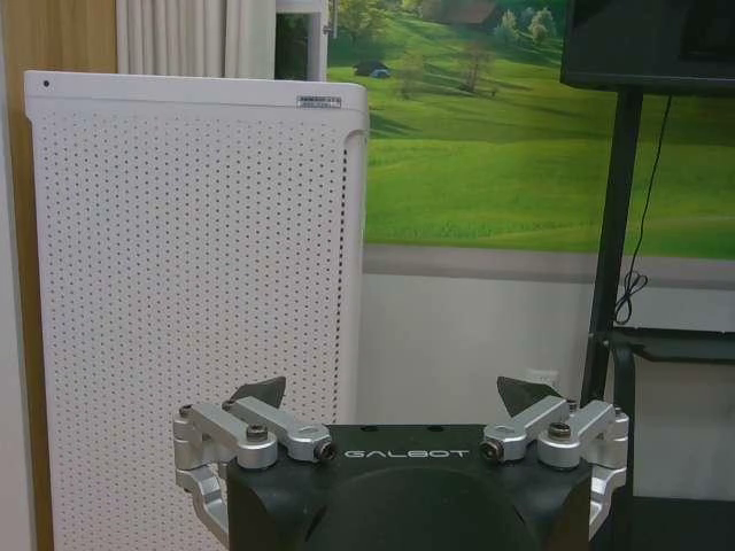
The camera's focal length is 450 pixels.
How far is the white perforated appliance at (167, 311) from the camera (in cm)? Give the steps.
Physical size ≈ 55.7 cm
Edge pixels: (41, 311), (360, 311)
Size in pixels = 360 - 41 = 319 px
Distance = focal length · physical size / size in pixels = 450 · 55.7 / 319 = 78.6 cm
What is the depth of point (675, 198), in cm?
121.2
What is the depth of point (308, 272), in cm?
75.6
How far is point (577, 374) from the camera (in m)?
1.300
